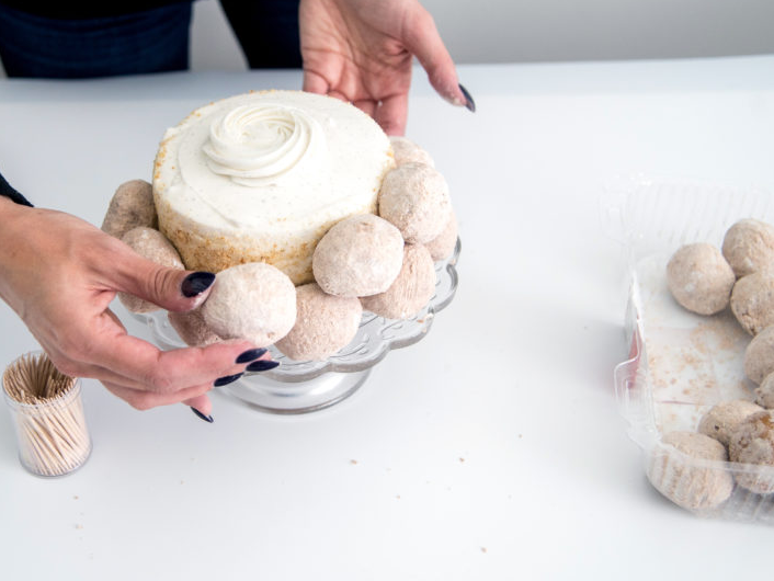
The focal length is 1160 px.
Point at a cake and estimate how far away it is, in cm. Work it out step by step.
Position in the image: (265, 178)
Edge pixels: (157, 212), (388, 141)
Span in pixels = √((388 - 157)² + (212 - 141)²) = 242 px
Actual span ≈ 13.3 cm
Depth = focal length × actual span / span in pixels = 1160 × 13.3 / 242 = 63.8 cm
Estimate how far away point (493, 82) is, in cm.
94.7
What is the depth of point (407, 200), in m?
0.62
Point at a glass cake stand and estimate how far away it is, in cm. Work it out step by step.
Position in the image: (330, 371)
Edge pixels: (159, 346), (452, 299)
Span in pixels = √((452 - 159)² + (346 - 299)²) = 297 px
Actual span ≈ 16.9 cm
Depth = focal length × actual span / span in pixels = 1160 × 16.9 / 297 = 66.0 cm
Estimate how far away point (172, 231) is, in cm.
64.7
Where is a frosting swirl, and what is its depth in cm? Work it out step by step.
Position in the image: (261, 143)
Edge pixels: (205, 156), (322, 129)
Span in pixels = √((322 - 205)² + (156 - 129)²) = 120 px
Actual span ≈ 6.6 cm
Depth = focal length × actual span / span in pixels = 1160 × 6.6 / 120 = 63.8 cm
